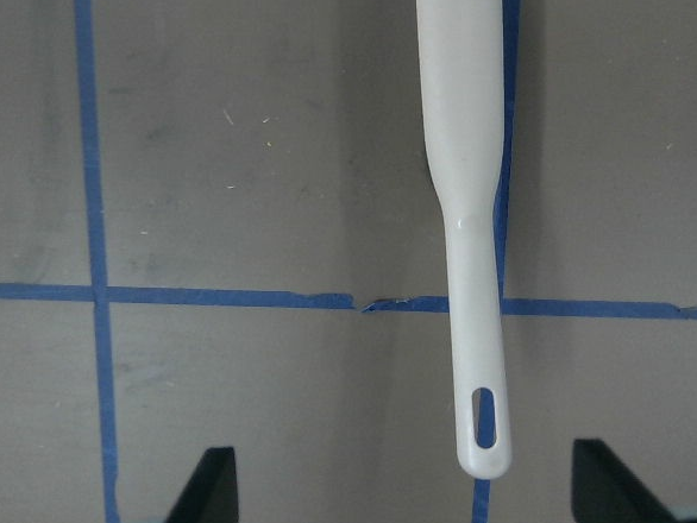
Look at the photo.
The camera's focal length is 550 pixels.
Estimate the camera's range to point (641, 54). From where the picture was taken, point (641, 54) is about 29.6 centimetres away.
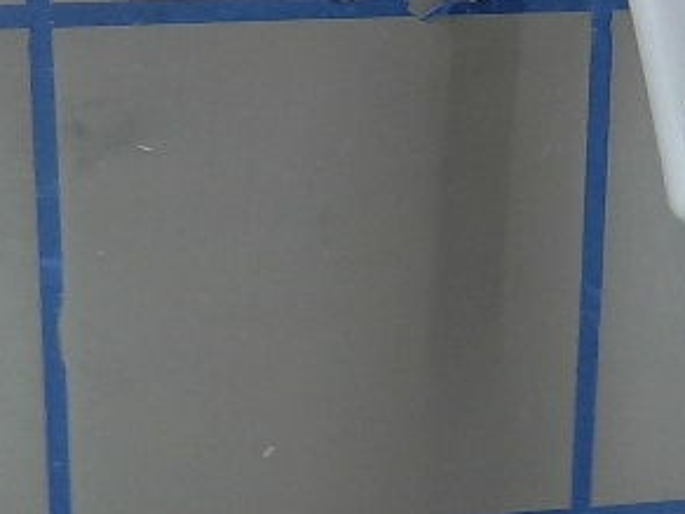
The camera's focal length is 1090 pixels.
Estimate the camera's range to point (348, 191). From where the picture was taken, point (348, 191) is about 46.8 centimetres away.
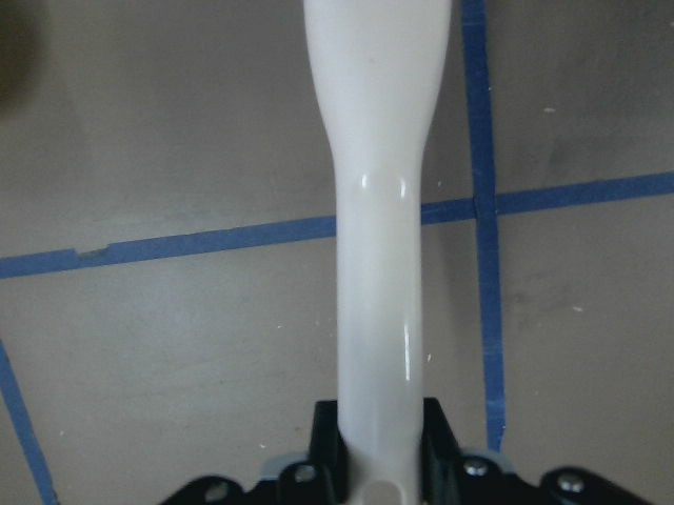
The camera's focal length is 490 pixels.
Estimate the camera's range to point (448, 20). From where the picture was taken, point (448, 20) is about 12.6 centimetres away.
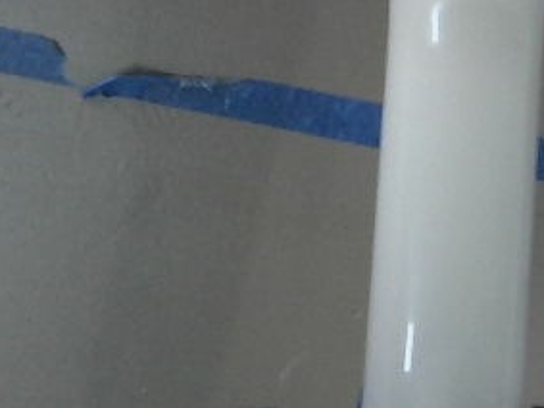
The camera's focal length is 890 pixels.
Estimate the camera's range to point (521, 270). From where the picture was taken, point (521, 270) is about 13.2 centimetres away.
